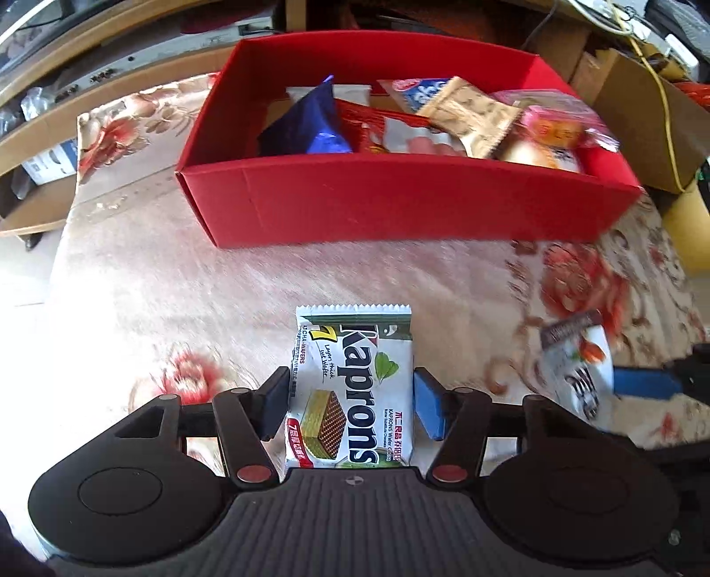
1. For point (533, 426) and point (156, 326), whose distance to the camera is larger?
Point (156, 326).
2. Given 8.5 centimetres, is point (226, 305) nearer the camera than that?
No.
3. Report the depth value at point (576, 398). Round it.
14 centimetres.
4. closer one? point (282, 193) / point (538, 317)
Point (282, 193).
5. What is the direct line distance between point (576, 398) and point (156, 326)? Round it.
24 centimetres.
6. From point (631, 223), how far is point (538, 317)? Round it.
17 centimetres.
